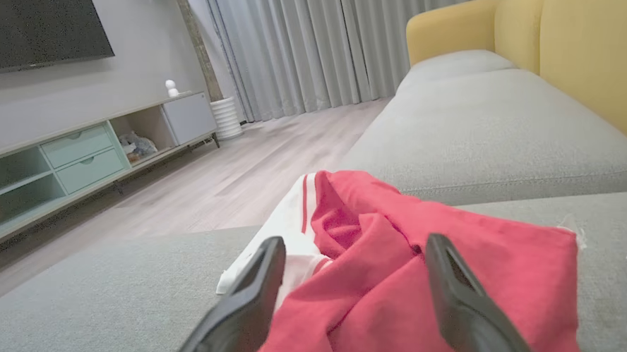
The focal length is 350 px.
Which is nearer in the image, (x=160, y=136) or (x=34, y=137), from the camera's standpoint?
(x=34, y=137)

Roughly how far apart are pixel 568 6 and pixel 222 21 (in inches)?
137.32

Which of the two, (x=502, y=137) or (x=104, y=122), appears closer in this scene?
(x=502, y=137)

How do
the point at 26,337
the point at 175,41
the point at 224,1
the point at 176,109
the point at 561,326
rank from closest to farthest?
the point at 561,326, the point at 26,337, the point at 176,109, the point at 175,41, the point at 224,1

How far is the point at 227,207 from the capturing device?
67.10 inches

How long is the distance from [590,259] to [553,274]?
12.5 centimetres

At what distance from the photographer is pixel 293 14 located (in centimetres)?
359.3

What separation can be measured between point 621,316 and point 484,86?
103.1cm

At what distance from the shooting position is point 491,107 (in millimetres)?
807

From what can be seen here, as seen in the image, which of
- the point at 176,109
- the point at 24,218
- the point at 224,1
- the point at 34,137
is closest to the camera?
the point at 24,218

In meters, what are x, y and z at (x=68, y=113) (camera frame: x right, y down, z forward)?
(-1.538, -0.388, 2.395)

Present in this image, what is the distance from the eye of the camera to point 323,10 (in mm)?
3485

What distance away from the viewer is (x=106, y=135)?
2.24m

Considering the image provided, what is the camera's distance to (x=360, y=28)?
3.43 metres

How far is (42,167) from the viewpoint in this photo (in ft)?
6.35

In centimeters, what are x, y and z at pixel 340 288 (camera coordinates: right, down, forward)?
(1.2, 5.1, 15.3)

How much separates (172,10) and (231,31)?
629mm

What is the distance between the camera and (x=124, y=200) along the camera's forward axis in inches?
89.59

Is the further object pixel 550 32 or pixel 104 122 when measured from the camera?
pixel 104 122

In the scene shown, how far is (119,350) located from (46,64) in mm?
2519

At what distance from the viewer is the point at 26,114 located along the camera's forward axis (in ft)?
7.11

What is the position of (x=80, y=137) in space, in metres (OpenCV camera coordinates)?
(-1.285, -0.207, 2.090)

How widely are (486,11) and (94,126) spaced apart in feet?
8.29
